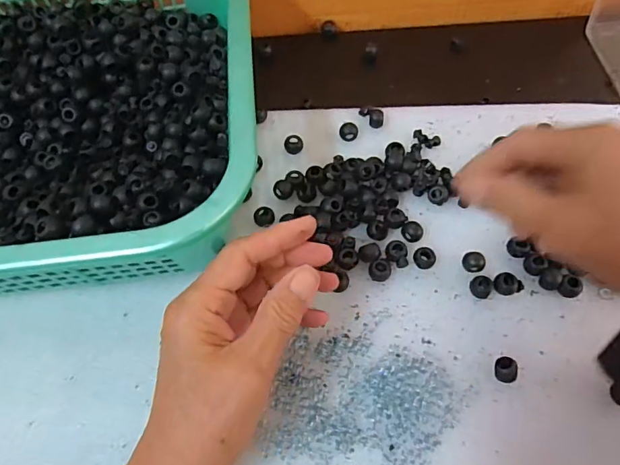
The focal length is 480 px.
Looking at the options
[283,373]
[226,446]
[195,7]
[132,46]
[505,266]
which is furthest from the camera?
[195,7]

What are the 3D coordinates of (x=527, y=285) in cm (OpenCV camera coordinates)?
(15.3, 3.7, 33.8)

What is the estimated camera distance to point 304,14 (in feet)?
1.58

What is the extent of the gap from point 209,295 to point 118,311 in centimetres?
13.5

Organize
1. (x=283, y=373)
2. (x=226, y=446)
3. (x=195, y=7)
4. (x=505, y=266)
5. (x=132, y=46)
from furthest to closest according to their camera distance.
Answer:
(x=195, y=7) → (x=132, y=46) → (x=505, y=266) → (x=283, y=373) → (x=226, y=446)

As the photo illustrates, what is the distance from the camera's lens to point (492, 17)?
0.49 m

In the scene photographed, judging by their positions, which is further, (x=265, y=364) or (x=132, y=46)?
(x=132, y=46)

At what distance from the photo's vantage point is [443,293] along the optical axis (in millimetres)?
336

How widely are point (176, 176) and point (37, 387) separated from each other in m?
0.17

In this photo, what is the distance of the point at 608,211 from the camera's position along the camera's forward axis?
0.21 meters

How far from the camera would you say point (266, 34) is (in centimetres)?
49.1

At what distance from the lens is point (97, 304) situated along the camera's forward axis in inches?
13.58

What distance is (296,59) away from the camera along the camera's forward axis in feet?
1.56

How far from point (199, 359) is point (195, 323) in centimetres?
1.8

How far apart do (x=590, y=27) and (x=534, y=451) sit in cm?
40.4

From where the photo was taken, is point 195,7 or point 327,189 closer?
point 327,189

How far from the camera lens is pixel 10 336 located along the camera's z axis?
33.7 centimetres

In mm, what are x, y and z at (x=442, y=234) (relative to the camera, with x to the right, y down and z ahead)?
(99, 1, 358)

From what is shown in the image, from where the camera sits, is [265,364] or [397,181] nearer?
[265,364]

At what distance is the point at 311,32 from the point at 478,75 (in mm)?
174

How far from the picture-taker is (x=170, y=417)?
228 millimetres

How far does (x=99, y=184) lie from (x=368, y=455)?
255mm

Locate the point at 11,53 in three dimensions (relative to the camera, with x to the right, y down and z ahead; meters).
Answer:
(-0.249, -0.150, 0.401)
